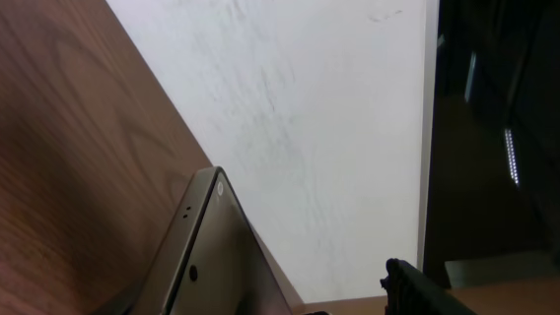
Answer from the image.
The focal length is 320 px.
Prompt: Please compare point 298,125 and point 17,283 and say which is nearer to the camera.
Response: Point 17,283.

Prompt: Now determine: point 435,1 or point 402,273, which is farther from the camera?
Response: Point 435,1.

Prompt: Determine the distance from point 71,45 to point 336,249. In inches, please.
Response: Around 27 in.

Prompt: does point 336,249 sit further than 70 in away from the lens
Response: No.

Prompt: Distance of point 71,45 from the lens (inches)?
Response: Around 13 in.

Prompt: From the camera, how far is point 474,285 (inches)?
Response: Around 35 in.

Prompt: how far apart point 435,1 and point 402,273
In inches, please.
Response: Around 15 in.

